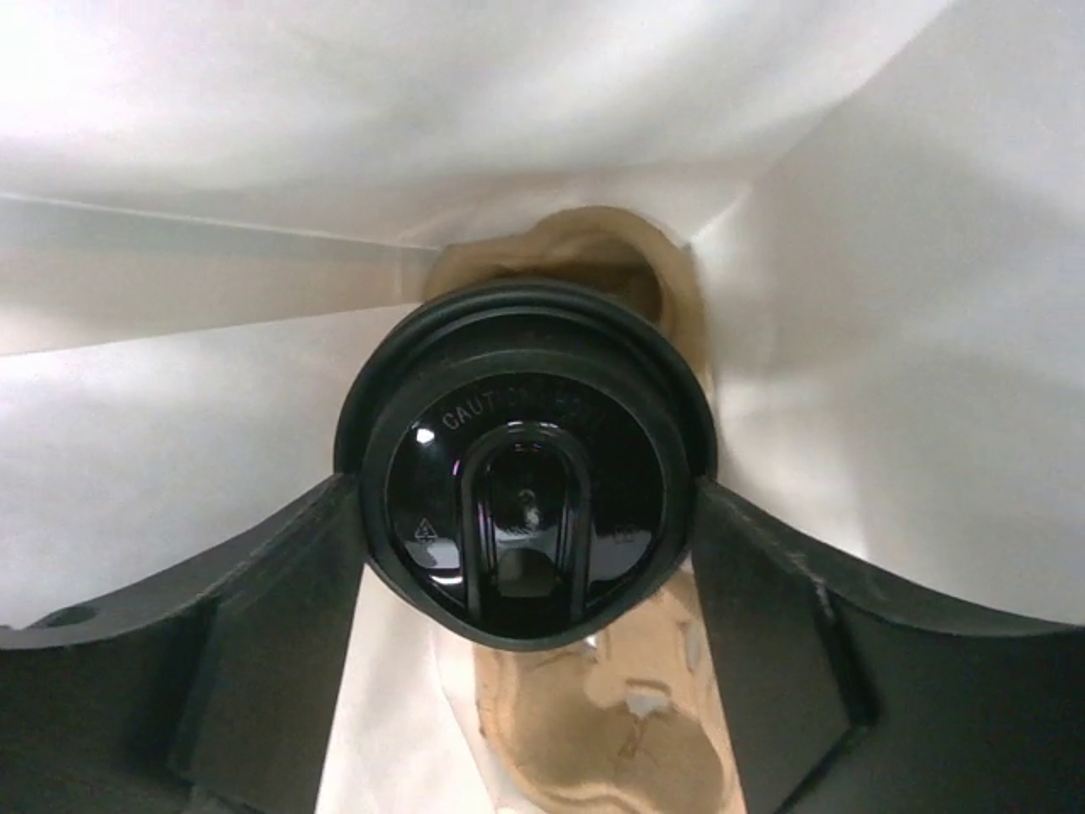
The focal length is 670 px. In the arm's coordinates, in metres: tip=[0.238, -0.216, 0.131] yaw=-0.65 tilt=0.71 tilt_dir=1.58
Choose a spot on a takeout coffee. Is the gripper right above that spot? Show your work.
Takeout coffee: at (526, 390)
Spot straight below the gripper: (529, 492)
Gap right in the picture ≈ 0.003 m
Gap up in the picture ≈ 0.026 m
Picture right, in the arm's axes = (cos(yaw), sin(yaw)) = (cos(-0.65), sin(-0.65)) = (0.796, -0.605)
Picture up, in the arm's axes = (-sin(yaw), cos(yaw)) = (0.605, 0.796)
Move = gap right × picture right + gap up × picture up = 0.003 × (0.796, -0.605) + 0.026 × (0.605, 0.796) = (0.018, 0.019) m
Goal = tip + move = (0.238, -0.216) + (0.018, 0.019) = (0.256, -0.197) m
Distance to move = √(0.018² + 0.019²) = 0.026 m
Lined up (within 0.02 m)? 0.026 ≥ 0.02, so no
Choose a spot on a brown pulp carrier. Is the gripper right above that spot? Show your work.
Brown pulp carrier: at (577, 747)
Spot straight below the gripper: (529, 492)
Gap right in the picture ≈ 0.009 m
Gap up in the picture ≈ -0.080 m
Picture right, in the arm's axes = (cos(yaw), sin(yaw)) = (cos(-0.65), sin(-0.65)) = (0.796, -0.605)
Picture up, in the arm's axes = (-sin(yaw), cos(yaw)) = (0.605, 0.796)
Move = gap right × picture right + gap up × picture up = 0.009 × (0.796, -0.605) + (-0.080) × (0.605, 0.796) = (-0.041, -0.069) m
Goal = tip + move = (0.238, -0.216) + (-0.041, -0.069) = (0.197, -0.285) m
Distance to move = √((-0.041)² + (-0.069)²) = 0.080 m
Lined up (within 0.02 m)? 0.080 ≥ 0.02, so no
